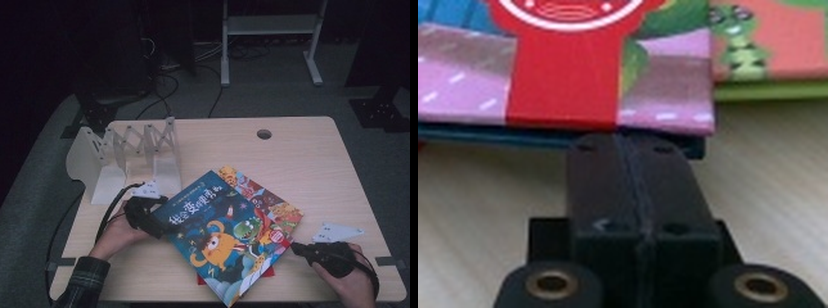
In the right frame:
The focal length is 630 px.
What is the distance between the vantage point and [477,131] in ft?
0.315

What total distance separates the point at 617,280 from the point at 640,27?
4.6 cm

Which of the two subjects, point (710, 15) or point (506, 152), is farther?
point (506, 152)

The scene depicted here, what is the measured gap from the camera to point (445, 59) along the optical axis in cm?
9.8

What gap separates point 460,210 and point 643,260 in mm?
74

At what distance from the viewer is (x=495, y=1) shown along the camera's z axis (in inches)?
4.18

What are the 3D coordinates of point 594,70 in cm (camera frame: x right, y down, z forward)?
(-0.5, -1.3, 9.8)

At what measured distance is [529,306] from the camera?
0.065m

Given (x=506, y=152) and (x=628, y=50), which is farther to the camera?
(x=506, y=152)

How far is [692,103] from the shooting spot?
0.314ft

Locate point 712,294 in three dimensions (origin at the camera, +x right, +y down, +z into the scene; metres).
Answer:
(0.009, 0.015, 0.069)

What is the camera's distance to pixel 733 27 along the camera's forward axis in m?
0.121

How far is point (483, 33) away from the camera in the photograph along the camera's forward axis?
10.2cm

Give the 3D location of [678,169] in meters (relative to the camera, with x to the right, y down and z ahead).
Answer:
(0.007, 0.002, 0.086)

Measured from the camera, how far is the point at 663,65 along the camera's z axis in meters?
0.098

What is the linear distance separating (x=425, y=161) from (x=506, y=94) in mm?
56

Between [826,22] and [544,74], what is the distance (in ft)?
0.201

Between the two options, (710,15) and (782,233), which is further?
(782,233)

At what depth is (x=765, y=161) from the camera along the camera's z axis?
148 millimetres

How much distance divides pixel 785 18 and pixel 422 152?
8.4cm
